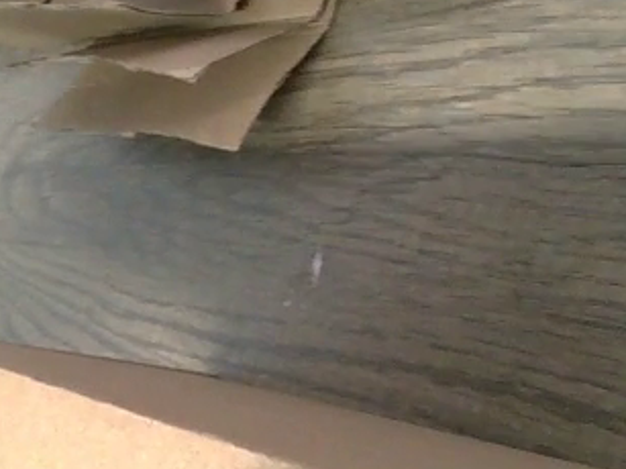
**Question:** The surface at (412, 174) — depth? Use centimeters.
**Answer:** 26.6 cm.

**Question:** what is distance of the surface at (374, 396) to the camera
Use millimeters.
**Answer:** 256 mm.

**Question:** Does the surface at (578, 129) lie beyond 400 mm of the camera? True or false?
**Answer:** False.

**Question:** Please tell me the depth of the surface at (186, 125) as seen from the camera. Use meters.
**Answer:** 0.309 m.

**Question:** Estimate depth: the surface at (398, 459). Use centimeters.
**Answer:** 12.3 cm.

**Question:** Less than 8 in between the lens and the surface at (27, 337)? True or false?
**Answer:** False.

